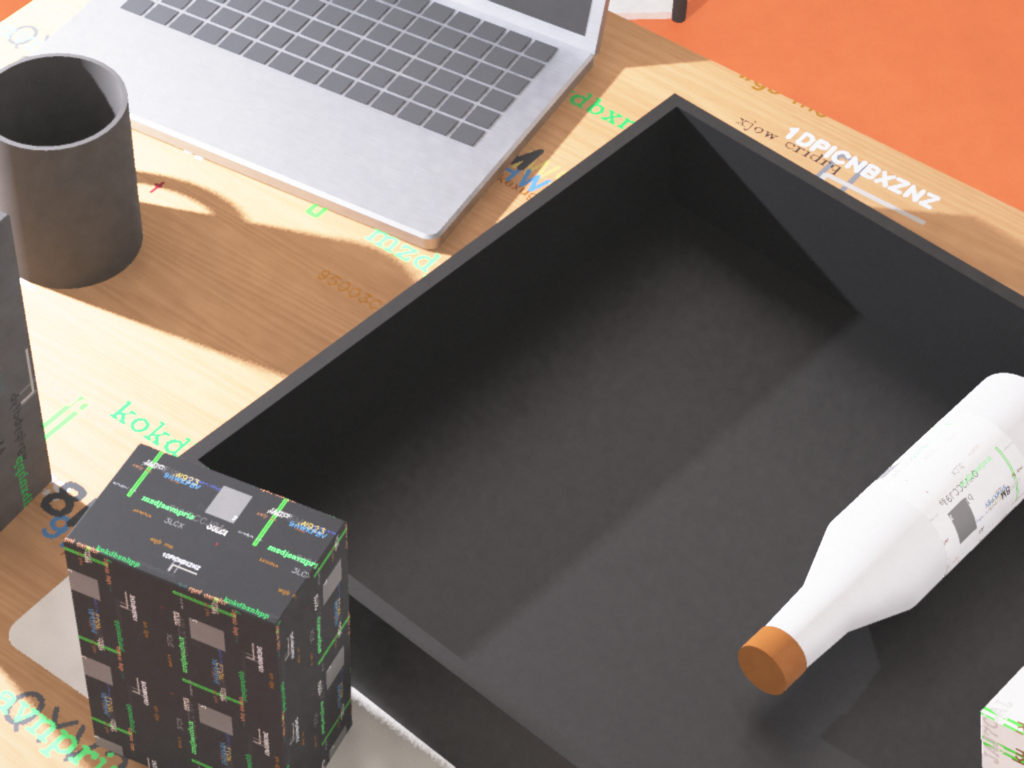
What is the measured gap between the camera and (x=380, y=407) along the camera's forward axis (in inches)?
52.79

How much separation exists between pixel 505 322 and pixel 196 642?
14.70 inches

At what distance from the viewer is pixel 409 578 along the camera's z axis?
4.161 feet

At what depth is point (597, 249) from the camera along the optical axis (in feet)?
4.734

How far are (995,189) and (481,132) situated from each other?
1382 millimetres

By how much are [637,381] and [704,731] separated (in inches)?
9.46

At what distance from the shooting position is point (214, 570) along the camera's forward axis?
1.069m

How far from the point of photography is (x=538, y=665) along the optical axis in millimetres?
1232

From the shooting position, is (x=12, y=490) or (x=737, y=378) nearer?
(x=12, y=490)

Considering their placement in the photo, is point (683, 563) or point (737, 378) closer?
point (683, 563)

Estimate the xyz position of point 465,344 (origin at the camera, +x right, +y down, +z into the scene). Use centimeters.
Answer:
(-2.6, -2.2, 137.8)

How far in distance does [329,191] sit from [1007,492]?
1.478 ft

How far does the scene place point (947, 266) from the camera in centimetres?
134.1

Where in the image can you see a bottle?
(901,532)

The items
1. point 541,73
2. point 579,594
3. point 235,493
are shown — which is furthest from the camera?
point 541,73

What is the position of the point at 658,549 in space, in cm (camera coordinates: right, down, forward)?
(7.8, 8.8, 128.7)

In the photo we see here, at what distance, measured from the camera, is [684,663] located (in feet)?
4.055

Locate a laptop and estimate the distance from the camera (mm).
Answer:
(348,92), 1521 mm

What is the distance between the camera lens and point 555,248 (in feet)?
4.598
